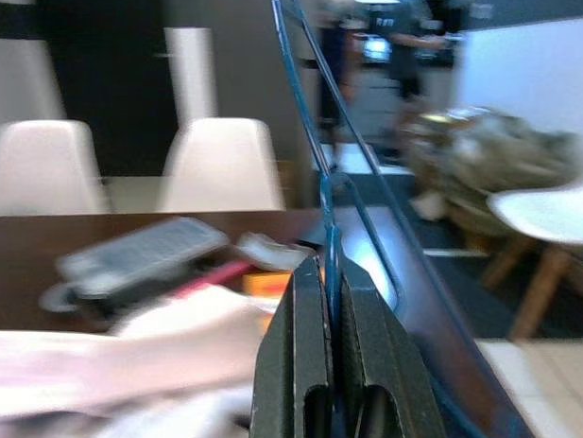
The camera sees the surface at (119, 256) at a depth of 439 mm.
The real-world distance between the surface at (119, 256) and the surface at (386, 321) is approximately 420 mm.
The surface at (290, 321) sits 81 mm from the camera.
